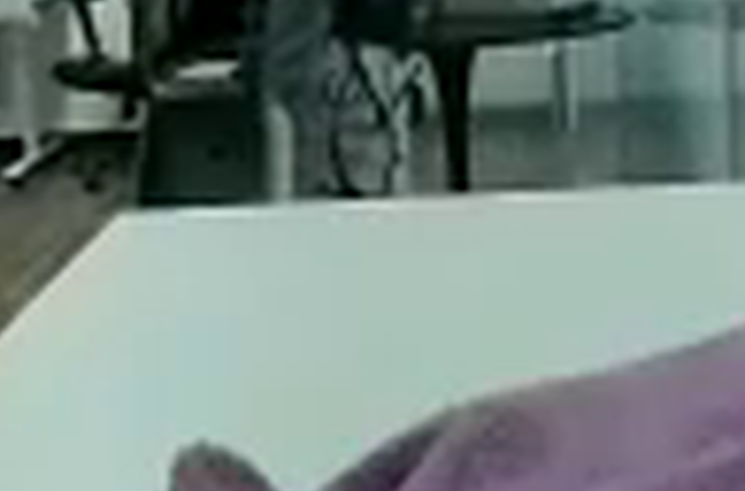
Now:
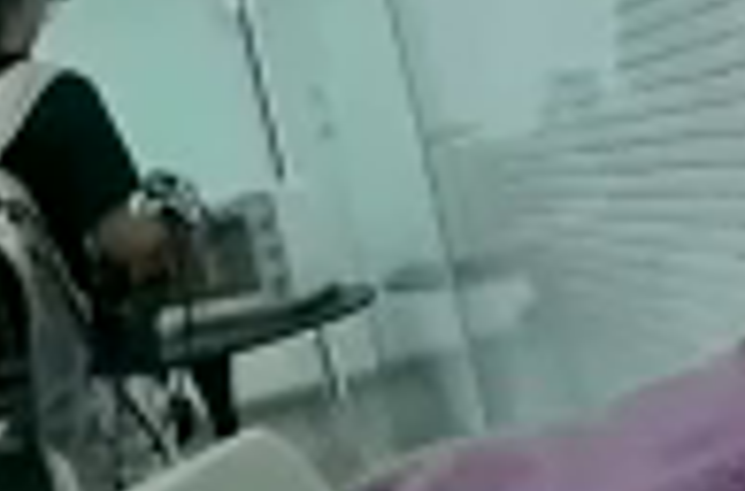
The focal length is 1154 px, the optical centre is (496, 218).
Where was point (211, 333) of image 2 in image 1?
[457, 25]
